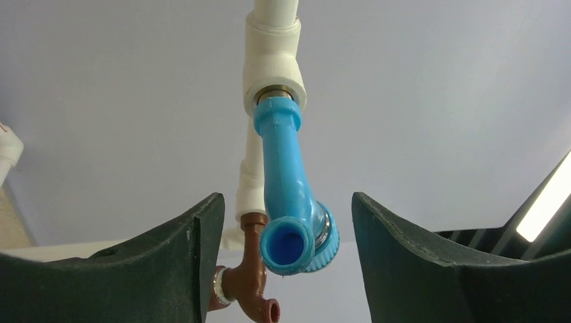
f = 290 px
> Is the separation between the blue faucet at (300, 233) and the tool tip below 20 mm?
No
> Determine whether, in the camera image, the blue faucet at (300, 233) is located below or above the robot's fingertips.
Below
